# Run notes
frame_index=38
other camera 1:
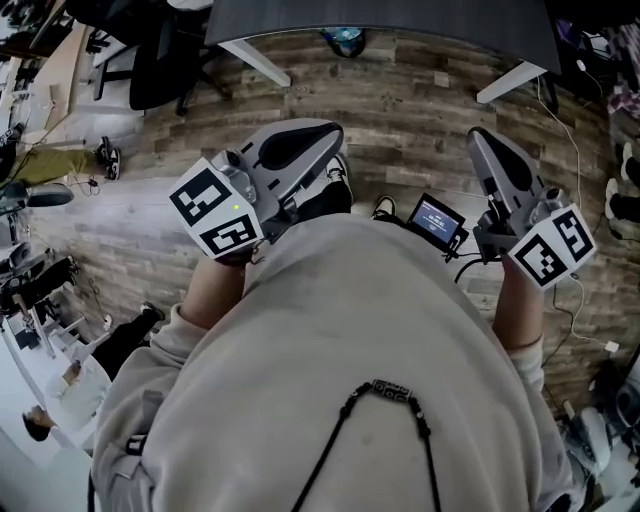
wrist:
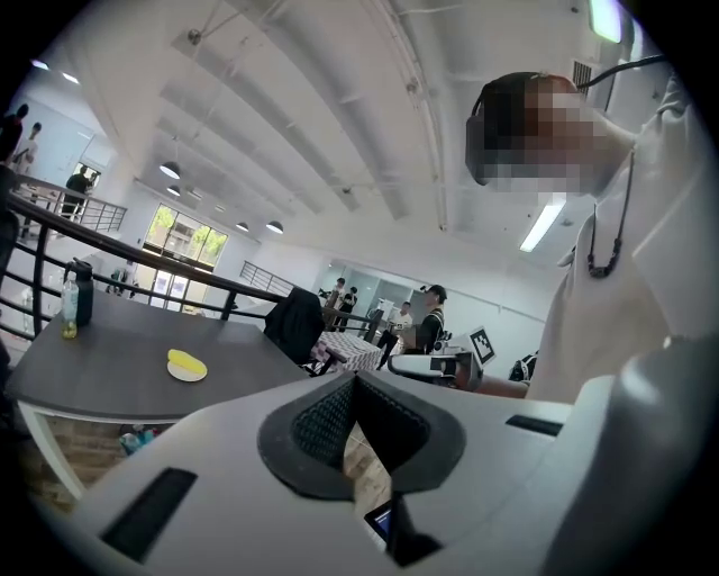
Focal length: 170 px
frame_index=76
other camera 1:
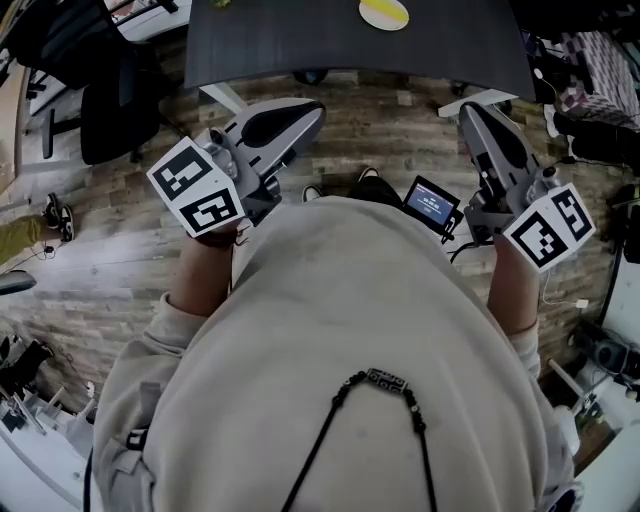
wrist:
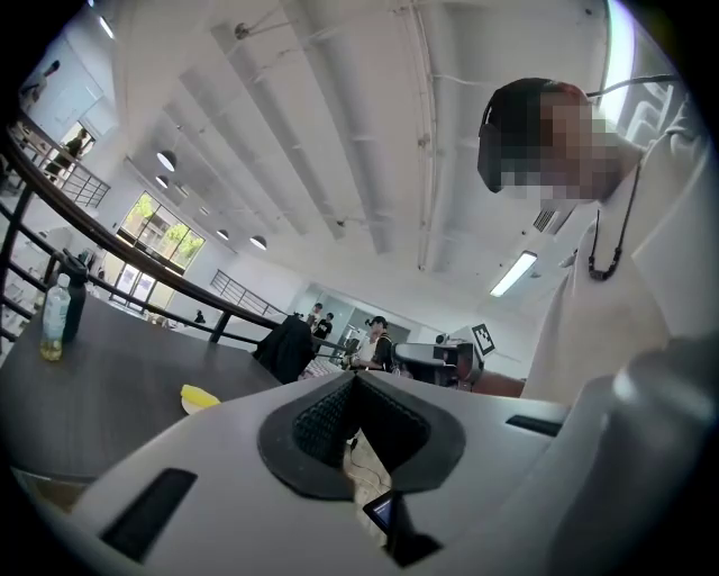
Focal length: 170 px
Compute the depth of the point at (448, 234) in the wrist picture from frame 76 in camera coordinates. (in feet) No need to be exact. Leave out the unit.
10
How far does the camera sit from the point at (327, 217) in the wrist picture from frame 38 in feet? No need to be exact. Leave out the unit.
18
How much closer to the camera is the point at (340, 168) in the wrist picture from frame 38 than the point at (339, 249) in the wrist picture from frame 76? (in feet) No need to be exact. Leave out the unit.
6
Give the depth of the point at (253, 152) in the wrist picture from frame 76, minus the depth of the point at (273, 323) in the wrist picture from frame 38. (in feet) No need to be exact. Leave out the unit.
6
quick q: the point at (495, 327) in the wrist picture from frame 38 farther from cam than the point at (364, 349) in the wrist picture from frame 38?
yes
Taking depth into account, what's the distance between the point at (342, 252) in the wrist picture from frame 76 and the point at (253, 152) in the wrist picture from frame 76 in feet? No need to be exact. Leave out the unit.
12
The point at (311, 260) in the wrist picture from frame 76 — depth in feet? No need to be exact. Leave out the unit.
18
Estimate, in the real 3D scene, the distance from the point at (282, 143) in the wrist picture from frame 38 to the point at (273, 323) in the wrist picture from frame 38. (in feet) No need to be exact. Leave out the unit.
13
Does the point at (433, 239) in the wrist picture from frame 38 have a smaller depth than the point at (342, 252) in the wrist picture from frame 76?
yes
